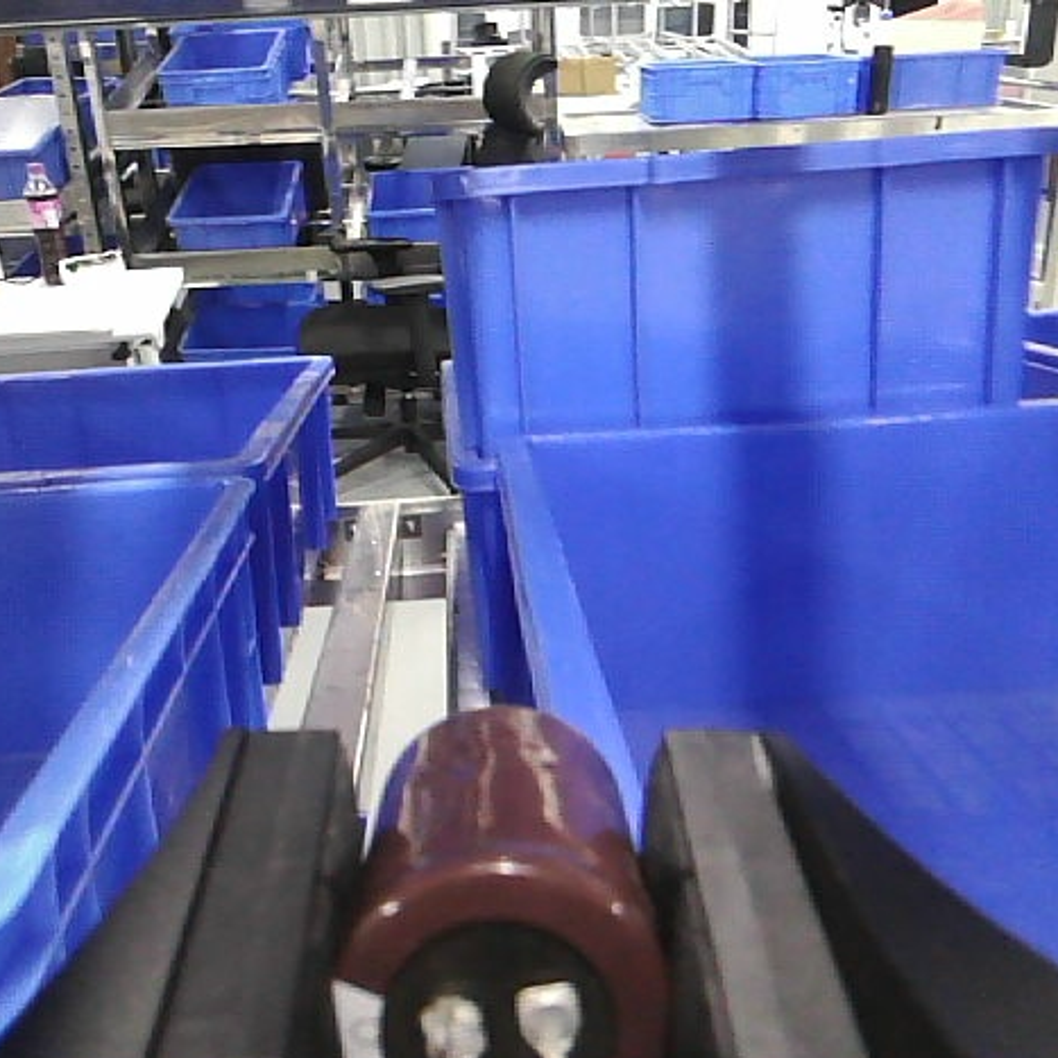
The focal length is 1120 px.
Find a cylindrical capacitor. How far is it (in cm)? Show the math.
Location: (504, 882)
Edges: (359, 896), (649, 896)
Size in the image = 649 − 359 = 290 px
Actual size ≈ 2.3 cm
Distance = focal length × actual size / size in the image = 1120 × 2.3 / 290 = 8.9 cm
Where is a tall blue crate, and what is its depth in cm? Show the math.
Location: (746, 272)
Edges: (451, 318), (1030, 257)
Size in the image = √((1030 − 451)² + (318 − 257)²) = 582 px
Actual size ≈ 32.7 cm
Distance = focal length × actual size / size in the image = 1120 × 32.7 / 582 = 62.9 cm
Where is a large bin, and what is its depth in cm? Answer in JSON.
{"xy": [862, 658], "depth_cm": 62.1}
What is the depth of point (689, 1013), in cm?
7.5
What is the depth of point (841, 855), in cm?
9.0
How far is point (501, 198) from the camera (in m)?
0.626
